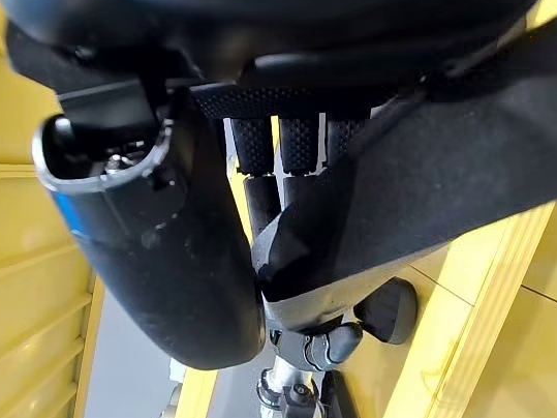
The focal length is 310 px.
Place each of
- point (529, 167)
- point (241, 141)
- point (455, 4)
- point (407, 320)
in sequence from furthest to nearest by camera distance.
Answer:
point (407, 320) > point (241, 141) > point (529, 167) > point (455, 4)

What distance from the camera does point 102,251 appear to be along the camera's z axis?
0.216 feet

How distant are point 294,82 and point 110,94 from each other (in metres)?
0.03

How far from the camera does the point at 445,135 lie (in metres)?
0.07

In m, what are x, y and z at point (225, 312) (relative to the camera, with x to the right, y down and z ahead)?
(-0.015, 0.029, 0.085)

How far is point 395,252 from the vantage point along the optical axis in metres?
0.08

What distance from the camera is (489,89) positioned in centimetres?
6.8

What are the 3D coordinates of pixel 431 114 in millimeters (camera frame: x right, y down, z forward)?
(34, -21, 73)

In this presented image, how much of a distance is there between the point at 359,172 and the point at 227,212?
0.04 metres

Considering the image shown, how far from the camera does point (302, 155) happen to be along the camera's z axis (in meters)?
0.14

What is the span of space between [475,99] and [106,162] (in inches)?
3.03

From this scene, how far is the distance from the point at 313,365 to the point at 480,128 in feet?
1.04

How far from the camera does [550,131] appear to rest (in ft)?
0.21

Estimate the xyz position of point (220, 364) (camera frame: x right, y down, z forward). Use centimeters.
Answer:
(-2.0, 5.2, 10.0)

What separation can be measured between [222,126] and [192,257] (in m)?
0.07

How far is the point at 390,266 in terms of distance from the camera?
0.08 m

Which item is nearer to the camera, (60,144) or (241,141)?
(60,144)

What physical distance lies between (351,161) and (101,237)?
63 millimetres

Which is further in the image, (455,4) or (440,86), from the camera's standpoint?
(440,86)

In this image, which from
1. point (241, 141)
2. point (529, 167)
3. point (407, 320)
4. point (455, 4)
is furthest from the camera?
point (407, 320)

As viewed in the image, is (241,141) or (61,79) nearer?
(61,79)

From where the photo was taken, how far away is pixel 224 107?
101 millimetres

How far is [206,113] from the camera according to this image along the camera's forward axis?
0.10 m
